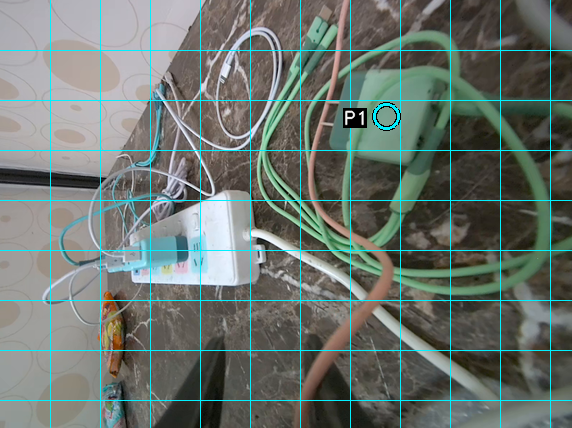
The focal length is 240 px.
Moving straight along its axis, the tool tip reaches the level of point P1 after 63 millimeters.
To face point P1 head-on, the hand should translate 62 millimeters right and 72 millimeters up.
